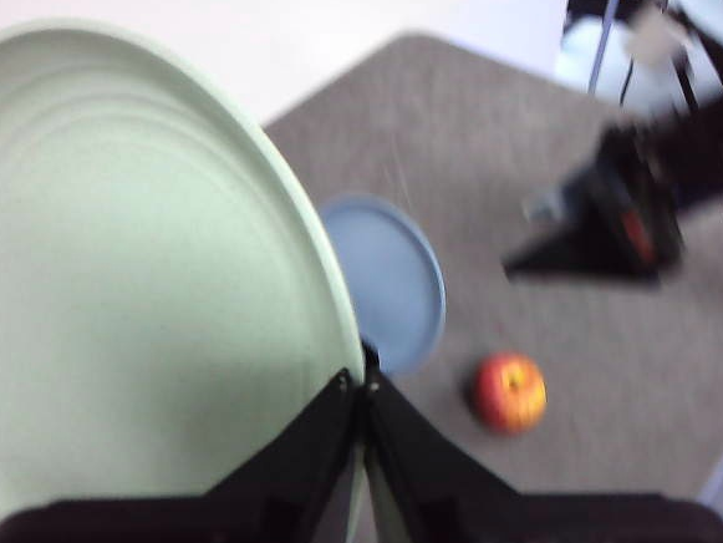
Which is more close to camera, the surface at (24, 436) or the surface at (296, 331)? The surface at (296, 331)
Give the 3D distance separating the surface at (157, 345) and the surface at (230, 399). 2.8 cm
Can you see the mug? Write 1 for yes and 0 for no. 0
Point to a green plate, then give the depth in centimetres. (115, 287), 17.2 cm
